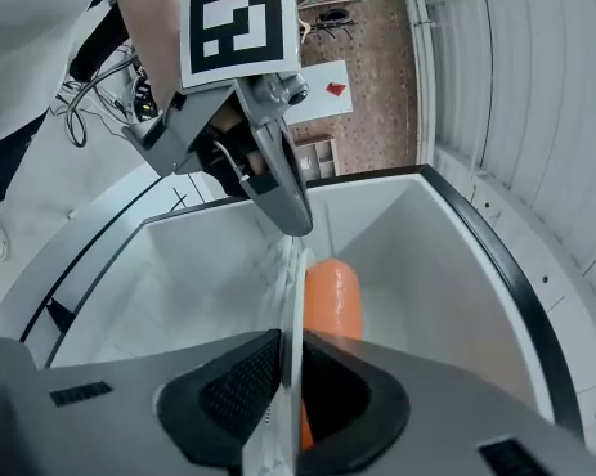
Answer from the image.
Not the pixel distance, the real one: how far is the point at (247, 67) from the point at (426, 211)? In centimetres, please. Roughly 19.8 centimetres in a straight line.
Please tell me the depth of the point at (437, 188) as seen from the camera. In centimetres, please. The point at (437, 188) sits about 17.1 centimetres away.
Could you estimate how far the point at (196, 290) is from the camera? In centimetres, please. It's about 30.3 centimetres away.
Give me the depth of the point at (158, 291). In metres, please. The camera is 0.272 metres from the point at (158, 291).
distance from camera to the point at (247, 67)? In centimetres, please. The point at (247, 67) sits about 8.2 centimetres away.
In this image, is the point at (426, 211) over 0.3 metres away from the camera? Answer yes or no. No
